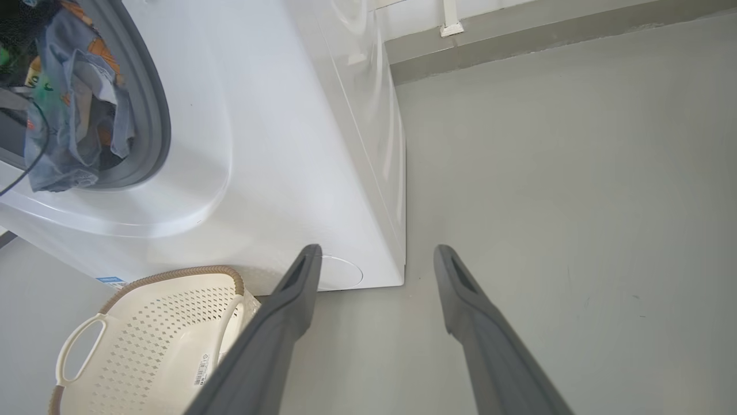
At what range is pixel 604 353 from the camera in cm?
32.2

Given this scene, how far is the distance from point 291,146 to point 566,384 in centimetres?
40.3

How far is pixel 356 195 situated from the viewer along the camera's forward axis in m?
0.29

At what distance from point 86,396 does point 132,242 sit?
0.763ft

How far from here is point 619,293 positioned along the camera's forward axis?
35.5cm

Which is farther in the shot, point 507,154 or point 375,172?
point 507,154

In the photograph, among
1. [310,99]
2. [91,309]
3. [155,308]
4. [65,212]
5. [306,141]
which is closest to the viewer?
[310,99]

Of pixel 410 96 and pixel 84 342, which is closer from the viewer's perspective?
pixel 84 342

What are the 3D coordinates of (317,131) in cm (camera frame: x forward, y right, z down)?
(23.5, -4.1, -6.1)

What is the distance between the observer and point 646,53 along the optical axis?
623mm

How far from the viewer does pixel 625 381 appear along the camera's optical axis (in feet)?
0.98

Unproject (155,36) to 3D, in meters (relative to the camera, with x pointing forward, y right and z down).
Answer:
(0.203, -0.158, -0.126)

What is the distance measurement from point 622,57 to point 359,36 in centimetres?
69.9

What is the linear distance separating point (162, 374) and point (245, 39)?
0.59 meters

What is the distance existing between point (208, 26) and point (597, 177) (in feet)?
1.90

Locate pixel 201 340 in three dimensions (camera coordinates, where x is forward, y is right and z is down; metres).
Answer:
(0.512, -0.306, 0.253)

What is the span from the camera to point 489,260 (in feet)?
1.44

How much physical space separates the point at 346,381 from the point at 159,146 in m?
0.38

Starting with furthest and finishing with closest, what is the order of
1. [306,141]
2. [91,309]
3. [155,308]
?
[91,309]
[155,308]
[306,141]

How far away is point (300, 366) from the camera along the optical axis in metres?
0.43

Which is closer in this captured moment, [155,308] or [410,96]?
[155,308]

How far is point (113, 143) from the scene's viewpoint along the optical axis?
0.28 metres

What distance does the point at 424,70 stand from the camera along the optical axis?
83.3cm
